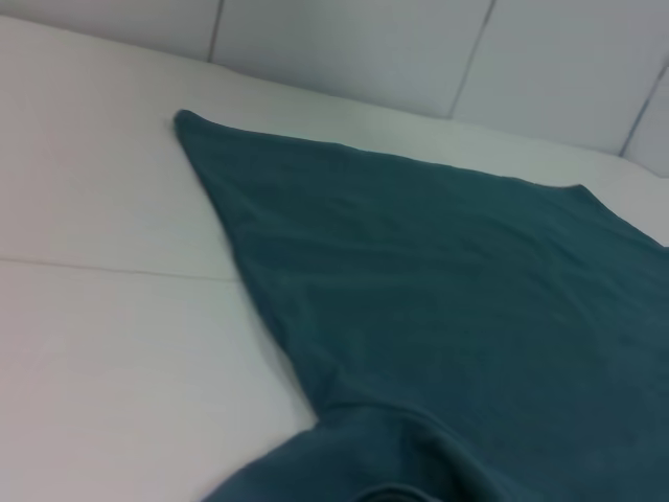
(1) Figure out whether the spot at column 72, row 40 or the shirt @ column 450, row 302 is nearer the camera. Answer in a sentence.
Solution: In the depth comparison of the shirt @ column 450, row 302 and the spot at column 72, row 40, the closer one is the shirt @ column 450, row 302.
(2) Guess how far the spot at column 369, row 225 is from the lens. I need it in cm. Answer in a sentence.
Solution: The distance between the lens and the spot at column 369, row 225 is 52.4 cm.
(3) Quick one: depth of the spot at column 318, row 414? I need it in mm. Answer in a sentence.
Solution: The range from the camera to the spot at column 318, row 414 is 297 mm.
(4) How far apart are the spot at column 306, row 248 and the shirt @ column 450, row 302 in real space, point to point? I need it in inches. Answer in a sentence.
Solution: The real-world distance between the spot at column 306, row 248 and the shirt @ column 450, row 302 is approximately 4.2 in.
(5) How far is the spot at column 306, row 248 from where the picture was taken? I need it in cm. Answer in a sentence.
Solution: The spot at column 306, row 248 is at a depth of 44.6 cm.
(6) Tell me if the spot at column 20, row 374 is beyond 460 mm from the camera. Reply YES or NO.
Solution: NO
